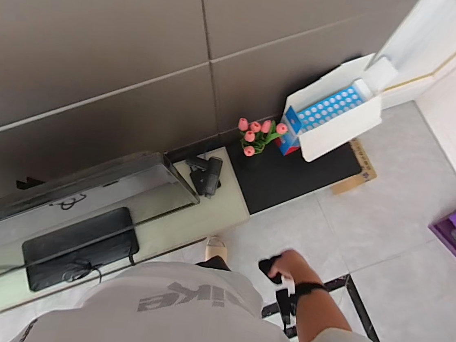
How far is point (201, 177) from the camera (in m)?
1.011
